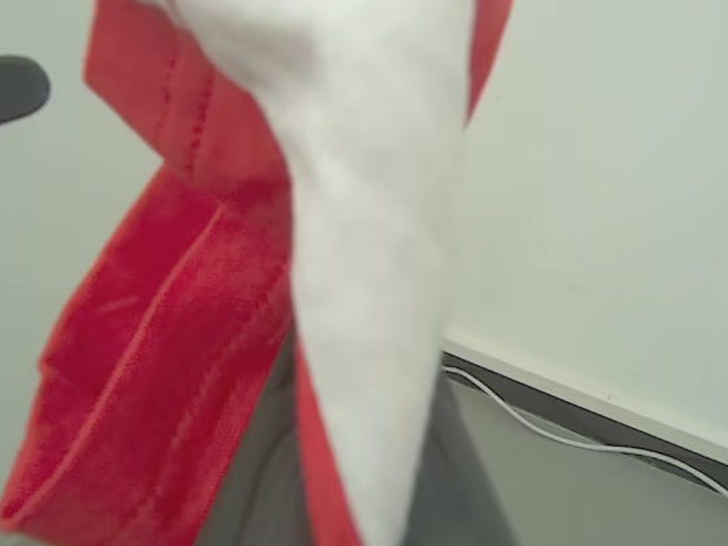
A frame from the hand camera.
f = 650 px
**Question:** Less than 100 cm between the lens and the spot at <505, 164>?
**Answer:** yes

**Question:** What's the 3D distance the spot at <127, 179> to the spot at <645, 74>? In centimeters, please. Number only.
**Answer:** 48.7

**Question:** Tell me how far it is between the spot at <592, 487> and the spot at <505, 164>. In centimeters, please. Number only.
**Answer:** 34.9

**Question:** Depth estimate for the spot at <564, 65>, please. In centimeters, please. Number only.
**Answer:** 61.2

**Question:** Estimate how far from the lens the spot at <622, 278> is. In centimeters, please. Number only.
**Answer:** 67.3

